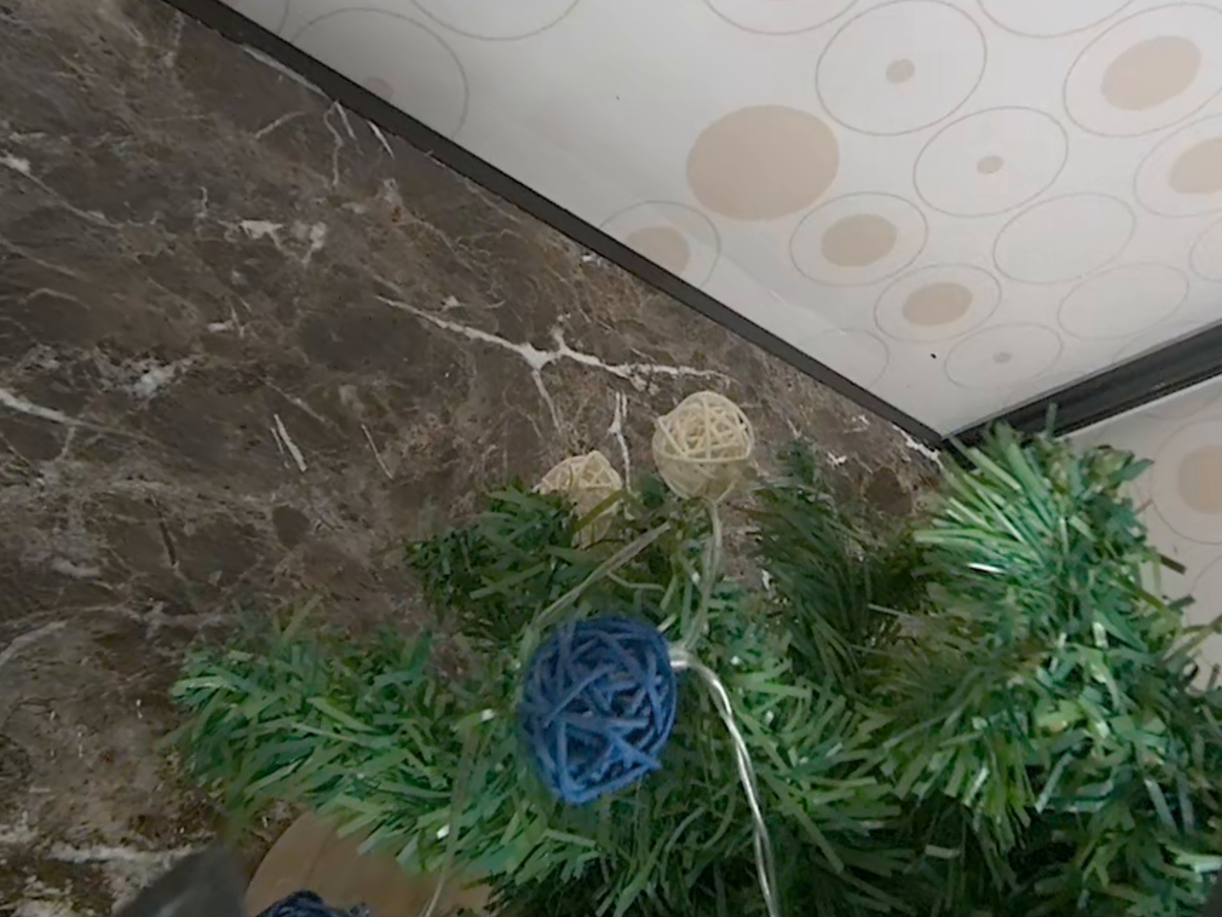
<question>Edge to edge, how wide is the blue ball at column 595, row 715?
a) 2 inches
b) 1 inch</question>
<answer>b</answer>
